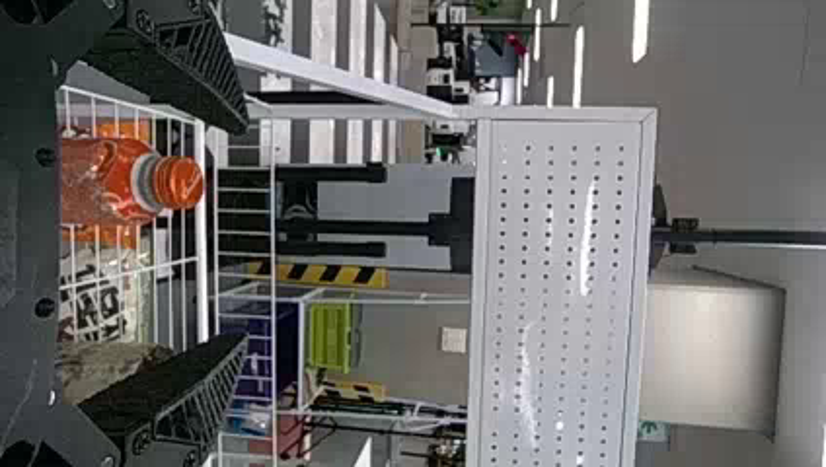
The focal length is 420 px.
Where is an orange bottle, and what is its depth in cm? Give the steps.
Position in the image: (117, 181)
Endpoints: (132, 139), (132, 224)
Size in the image = 224 - 139 = 85 px
True size ≈ 6.0 cm
Distance from the camera = focal length * true size / size in the image = 420 * 6.0 / 85 = 29.6 cm
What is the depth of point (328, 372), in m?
2.271
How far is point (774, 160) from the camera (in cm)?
209.6
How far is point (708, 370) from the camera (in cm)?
198.8
